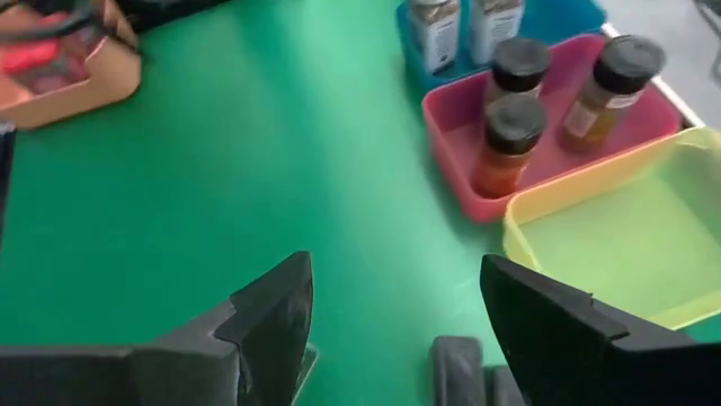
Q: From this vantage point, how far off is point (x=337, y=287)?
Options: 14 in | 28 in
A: 14 in
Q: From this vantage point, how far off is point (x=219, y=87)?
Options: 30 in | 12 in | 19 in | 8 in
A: 19 in
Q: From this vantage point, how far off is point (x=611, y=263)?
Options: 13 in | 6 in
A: 13 in
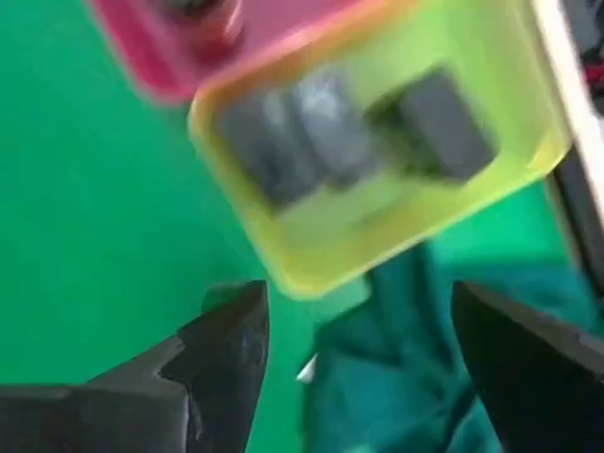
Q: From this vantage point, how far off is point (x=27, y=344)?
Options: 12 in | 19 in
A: 12 in
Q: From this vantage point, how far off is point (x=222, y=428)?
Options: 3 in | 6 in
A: 3 in
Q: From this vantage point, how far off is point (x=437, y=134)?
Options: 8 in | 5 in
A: 8 in
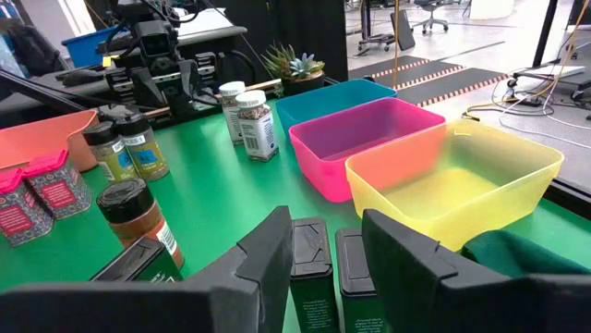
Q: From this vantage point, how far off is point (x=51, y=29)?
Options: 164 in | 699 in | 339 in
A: 164 in
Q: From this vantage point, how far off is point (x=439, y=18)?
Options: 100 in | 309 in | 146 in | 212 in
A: 212 in
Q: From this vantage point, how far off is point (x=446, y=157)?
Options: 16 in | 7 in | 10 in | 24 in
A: 16 in
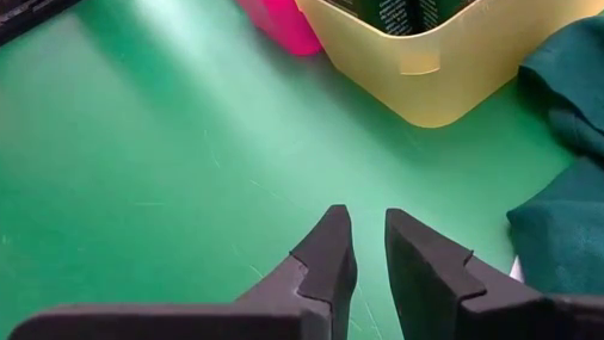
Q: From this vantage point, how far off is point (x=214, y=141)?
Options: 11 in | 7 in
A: 11 in
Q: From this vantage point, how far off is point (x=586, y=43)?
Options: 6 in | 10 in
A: 6 in
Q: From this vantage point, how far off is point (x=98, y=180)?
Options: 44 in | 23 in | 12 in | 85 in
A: 12 in
